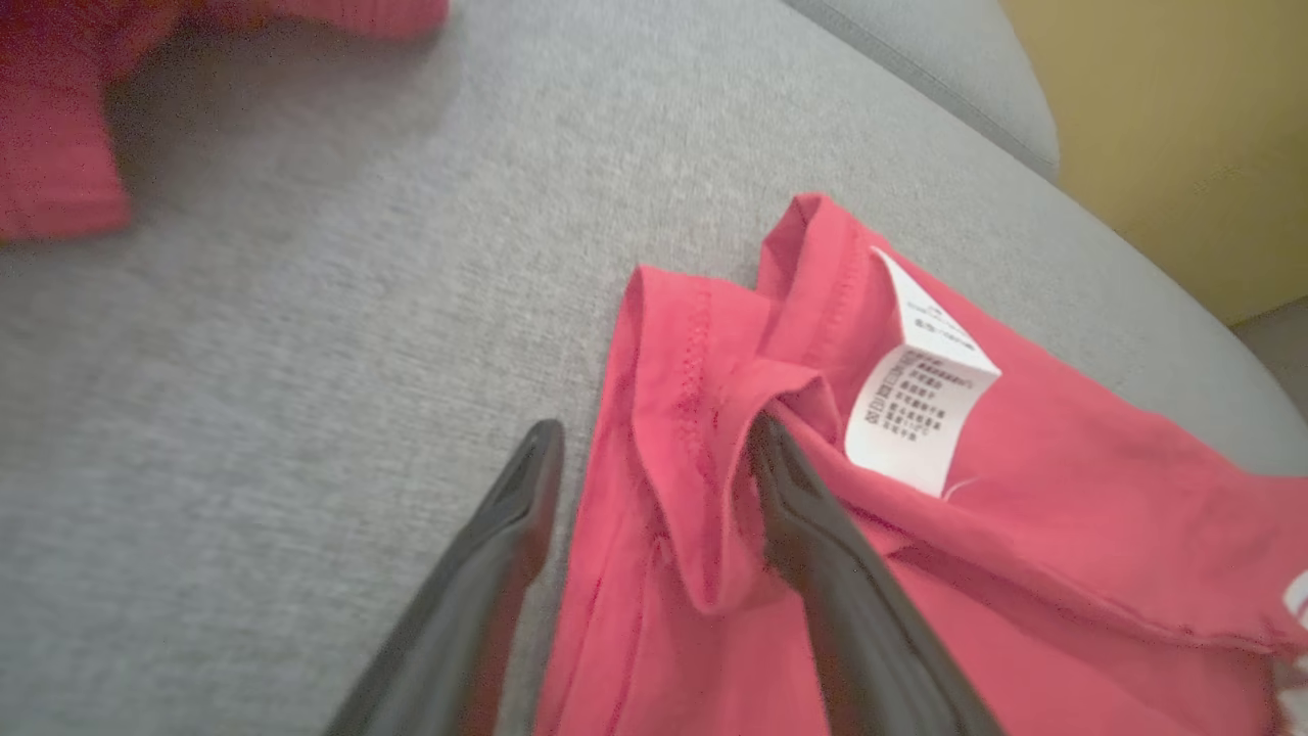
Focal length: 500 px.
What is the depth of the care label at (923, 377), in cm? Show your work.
Physical size ≈ 2.7 cm
Endpoints: (874, 368), (988, 389)
Apparent size = √((988 - 874)² + (389 - 368)²) = 116 px
Depth = focal length × physical size / apparent size = 500 × 2.7 / 116 = 11.6 cm
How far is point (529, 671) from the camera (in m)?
0.089
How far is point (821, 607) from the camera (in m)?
0.072
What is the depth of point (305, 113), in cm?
11.1
